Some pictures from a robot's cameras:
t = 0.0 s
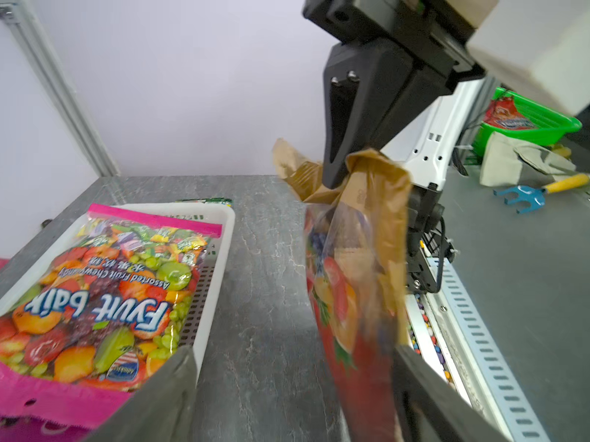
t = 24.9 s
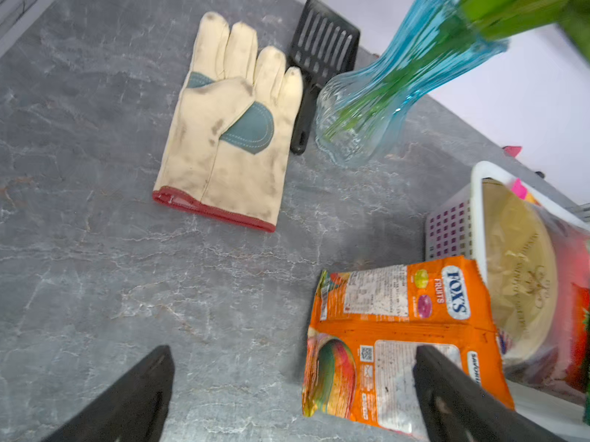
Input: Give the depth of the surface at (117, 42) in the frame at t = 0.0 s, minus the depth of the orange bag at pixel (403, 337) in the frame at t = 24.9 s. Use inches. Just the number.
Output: 13.7
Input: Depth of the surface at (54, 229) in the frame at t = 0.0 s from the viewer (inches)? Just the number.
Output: 21.6
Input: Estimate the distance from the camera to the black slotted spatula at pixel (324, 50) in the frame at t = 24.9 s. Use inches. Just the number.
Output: 14.6
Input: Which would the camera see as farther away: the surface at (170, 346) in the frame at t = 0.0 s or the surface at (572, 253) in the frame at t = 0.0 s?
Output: surface at (572, 253) in the frame at t = 0.0 s
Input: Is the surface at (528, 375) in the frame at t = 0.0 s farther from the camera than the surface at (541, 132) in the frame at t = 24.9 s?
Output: no
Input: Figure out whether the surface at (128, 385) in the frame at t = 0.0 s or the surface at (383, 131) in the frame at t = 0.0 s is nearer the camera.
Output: surface at (383, 131) in the frame at t = 0.0 s
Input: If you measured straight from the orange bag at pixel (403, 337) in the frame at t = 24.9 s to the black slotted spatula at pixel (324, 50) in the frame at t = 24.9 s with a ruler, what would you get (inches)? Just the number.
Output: 14.7
